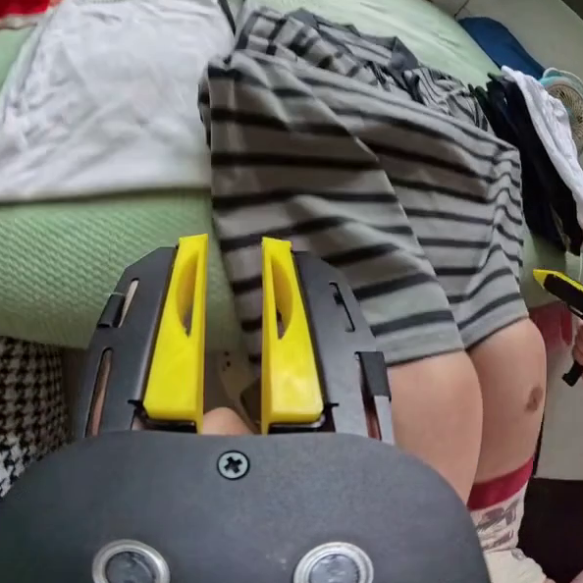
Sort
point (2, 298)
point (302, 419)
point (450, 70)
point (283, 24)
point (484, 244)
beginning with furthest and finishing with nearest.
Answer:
point (450, 70)
point (484, 244)
point (283, 24)
point (2, 298)
point (302, 419)

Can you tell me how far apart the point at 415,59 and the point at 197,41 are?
0.473 meters

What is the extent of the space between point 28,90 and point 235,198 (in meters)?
0.284

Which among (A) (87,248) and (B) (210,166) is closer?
(A) (87,248)

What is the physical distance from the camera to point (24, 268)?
16.8 centimetres

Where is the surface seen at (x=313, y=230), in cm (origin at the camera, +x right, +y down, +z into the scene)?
(2.3, -5.9, 26.6)

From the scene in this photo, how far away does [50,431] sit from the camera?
38.8cm

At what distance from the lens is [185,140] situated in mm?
233

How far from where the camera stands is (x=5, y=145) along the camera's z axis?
0.146 m

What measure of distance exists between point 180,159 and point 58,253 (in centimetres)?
14.7

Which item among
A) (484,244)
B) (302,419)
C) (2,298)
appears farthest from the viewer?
(484,244)

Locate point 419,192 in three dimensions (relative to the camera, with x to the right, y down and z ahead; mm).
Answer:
(174, -124, 335)

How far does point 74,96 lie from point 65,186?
0.396ft

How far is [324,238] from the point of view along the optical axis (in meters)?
0.268

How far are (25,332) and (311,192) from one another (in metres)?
0.326

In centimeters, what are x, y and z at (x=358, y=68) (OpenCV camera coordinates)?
(12.6, -35.0, 35.0)

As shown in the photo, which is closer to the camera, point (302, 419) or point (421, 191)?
point (302, 419)

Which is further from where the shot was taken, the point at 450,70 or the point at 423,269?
the point at 450,70

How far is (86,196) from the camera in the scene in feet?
0.646

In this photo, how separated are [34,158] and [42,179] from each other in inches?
1.18

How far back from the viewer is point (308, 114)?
236mm

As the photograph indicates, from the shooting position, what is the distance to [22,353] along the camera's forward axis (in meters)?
0.307

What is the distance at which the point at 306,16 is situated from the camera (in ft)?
1.099
